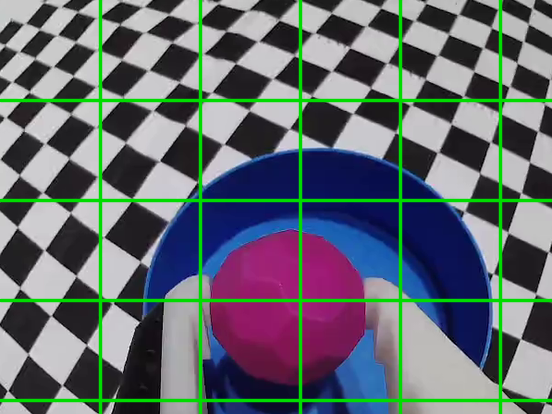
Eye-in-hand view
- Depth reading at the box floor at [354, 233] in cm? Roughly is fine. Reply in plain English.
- The box floor at [354, 233] sits about 19 centimeters away.
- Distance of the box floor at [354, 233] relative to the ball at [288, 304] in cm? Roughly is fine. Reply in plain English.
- roughly 9 centimeters
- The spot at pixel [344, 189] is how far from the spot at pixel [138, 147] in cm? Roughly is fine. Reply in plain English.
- 9 centimeters or so.
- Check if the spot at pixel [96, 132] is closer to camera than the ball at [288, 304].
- No
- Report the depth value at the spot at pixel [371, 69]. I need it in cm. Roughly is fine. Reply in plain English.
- That's 23 centimeters.
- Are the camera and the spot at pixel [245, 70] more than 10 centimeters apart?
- Yes
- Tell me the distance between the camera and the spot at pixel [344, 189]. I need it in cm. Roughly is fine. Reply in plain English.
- The camera is 18 centimeters from the spot at pixel [344, 189].
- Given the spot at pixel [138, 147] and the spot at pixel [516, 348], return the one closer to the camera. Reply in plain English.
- The spot at pixel [516, 348] is closest.
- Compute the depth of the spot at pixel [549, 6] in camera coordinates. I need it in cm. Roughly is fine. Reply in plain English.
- Estimated at 26 centimeters.
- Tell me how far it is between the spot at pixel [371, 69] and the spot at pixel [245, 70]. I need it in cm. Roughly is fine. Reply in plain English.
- About 6 centimeters apart.
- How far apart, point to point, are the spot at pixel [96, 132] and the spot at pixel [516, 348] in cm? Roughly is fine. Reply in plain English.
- It comes to 20 centimeters.
